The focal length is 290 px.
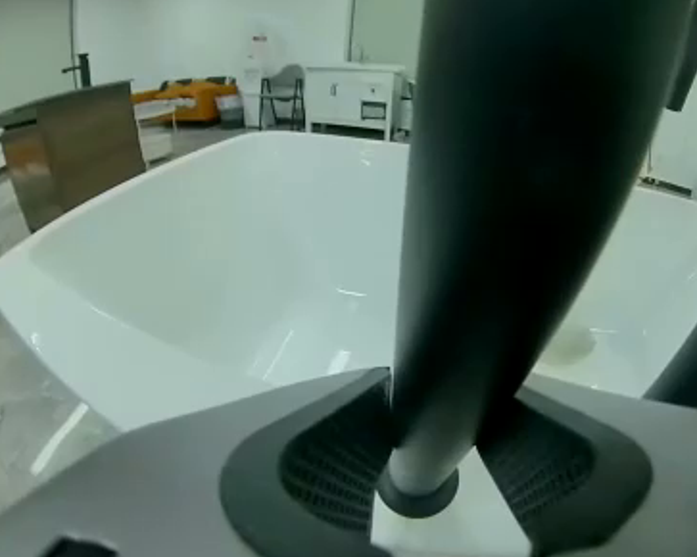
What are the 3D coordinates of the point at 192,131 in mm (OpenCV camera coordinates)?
(-2031, -1718, 3323)

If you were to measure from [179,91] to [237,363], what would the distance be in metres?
4.314

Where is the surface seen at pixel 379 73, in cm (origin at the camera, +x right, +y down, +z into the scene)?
(20.4, -200.6, 244.3)

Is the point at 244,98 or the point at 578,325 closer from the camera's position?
the point at 578,325

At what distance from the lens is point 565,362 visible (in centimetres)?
66.8

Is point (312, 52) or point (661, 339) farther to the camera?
point (312, 52)

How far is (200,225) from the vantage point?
627mm

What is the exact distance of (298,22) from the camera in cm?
278.8

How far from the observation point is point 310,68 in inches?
104.53

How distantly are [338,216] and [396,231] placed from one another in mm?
168

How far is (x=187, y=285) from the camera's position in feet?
2.001

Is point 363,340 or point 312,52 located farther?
point 312,52

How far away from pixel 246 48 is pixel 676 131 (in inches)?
212.54

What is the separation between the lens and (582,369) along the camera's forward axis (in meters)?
0.638

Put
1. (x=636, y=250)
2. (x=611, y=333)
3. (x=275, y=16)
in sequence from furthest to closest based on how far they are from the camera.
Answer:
(x=275, y=16) > (x=611, y=333) > (x=636, y=250)

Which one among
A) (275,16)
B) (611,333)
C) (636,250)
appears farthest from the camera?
(275,16)

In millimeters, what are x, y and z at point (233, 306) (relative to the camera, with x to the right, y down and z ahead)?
(-282, 71, 733)

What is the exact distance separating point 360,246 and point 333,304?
21.5 centimetres

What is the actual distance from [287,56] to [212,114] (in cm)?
119.9

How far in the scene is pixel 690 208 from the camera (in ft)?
1.367

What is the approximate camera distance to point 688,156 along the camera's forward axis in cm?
175.6

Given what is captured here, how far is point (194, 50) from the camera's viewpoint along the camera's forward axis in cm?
340.9

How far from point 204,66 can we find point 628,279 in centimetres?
513.3
